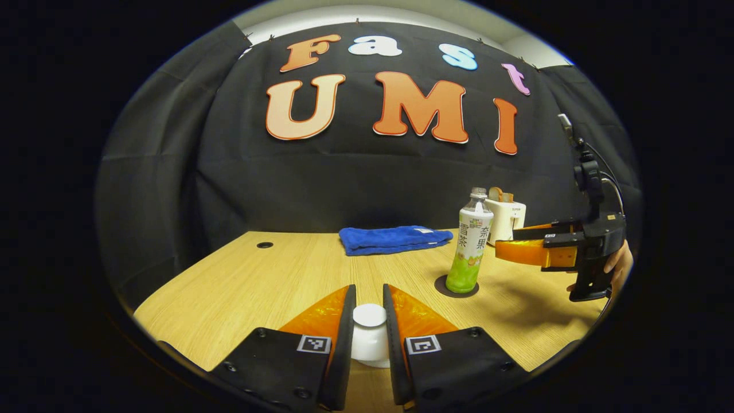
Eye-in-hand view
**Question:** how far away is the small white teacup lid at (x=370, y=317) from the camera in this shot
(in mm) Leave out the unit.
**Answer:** 100

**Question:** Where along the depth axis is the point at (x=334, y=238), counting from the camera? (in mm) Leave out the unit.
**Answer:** 578

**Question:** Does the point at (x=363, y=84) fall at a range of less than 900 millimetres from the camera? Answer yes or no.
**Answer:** yes

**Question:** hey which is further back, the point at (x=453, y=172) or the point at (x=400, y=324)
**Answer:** point at (x=453, y=172)

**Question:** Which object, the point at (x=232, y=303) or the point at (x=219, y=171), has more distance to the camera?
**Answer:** point at (x=219, y=171)

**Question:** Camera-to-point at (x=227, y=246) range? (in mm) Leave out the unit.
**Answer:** 438

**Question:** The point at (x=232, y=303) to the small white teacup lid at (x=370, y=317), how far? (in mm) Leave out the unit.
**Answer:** 268

